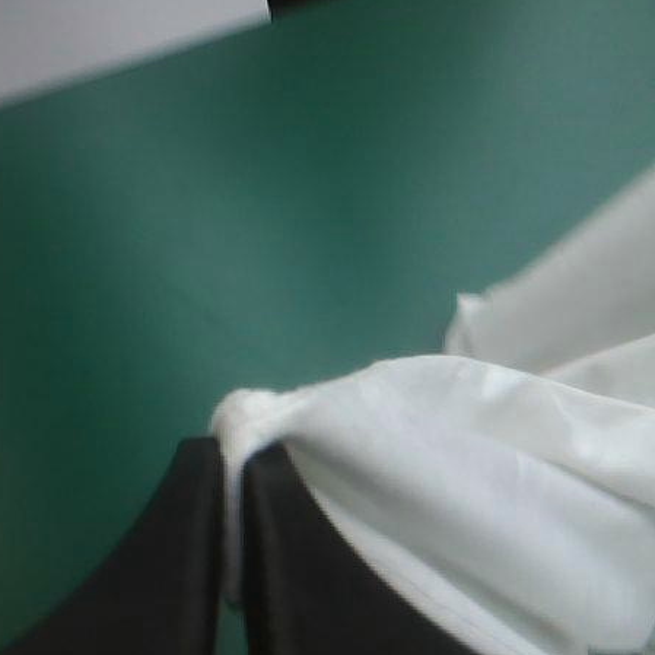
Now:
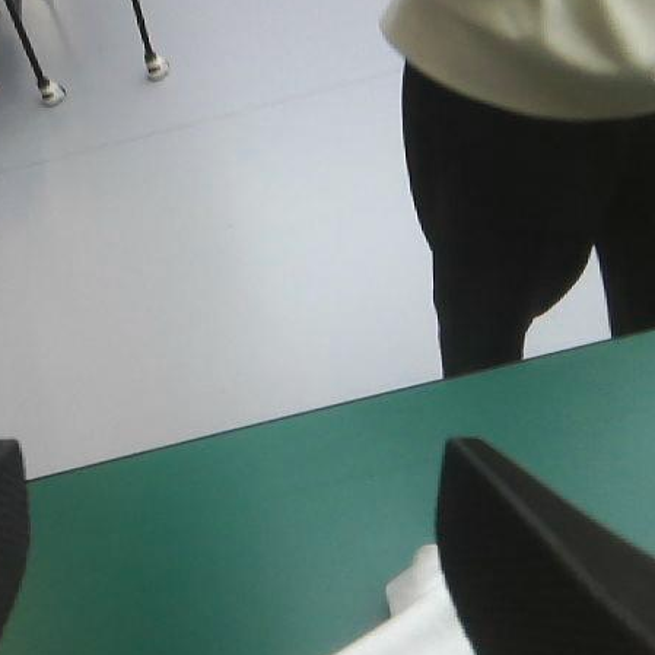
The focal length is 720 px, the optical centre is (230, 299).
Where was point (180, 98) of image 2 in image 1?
out of view
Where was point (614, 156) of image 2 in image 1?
out of view
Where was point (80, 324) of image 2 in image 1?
out of view
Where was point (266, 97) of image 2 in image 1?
out of view
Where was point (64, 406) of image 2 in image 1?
out of view
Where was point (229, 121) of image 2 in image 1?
out of view
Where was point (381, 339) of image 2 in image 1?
hidden
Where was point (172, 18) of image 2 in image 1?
out of view
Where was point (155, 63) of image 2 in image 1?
out of view
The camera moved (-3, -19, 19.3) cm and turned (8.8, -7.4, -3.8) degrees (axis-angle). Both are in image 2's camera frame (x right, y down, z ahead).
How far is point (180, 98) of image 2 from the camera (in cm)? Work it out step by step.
Same point in image 1: out of view, so can't triangulate
Estimated depth ≈ 232.6 cm
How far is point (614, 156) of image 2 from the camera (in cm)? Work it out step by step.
Same point in image 1: out of view, so can't triangulate
Estimated depth ≈ 63.6 cm
